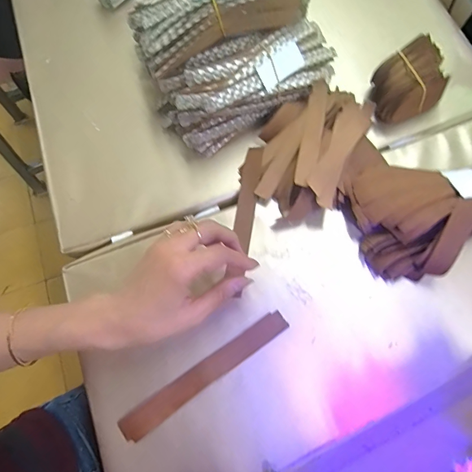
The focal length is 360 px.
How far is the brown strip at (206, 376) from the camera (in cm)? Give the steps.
Edges: (122, 434), (281, 314)
Actual size ≈ 18.2 cm
Size in pixels = √((281 − 122)² + (434 − 314)²) = 199 px
Distance = focal length × actual size ÷ size in pixels = 360 × 18.2 ÷ 199 = 32.9 cm
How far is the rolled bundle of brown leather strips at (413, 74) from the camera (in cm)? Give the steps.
Edges: (374, 109), (442, 60)
Actual size ≈ 9.0 cm
Size in pixels = √((442 − 374)² + (109 − 60)²) = 84 px
Distance = focal length × actual size ÷ size in pixels = 360 × 9.0 ÷ 84 = 38.6 cm
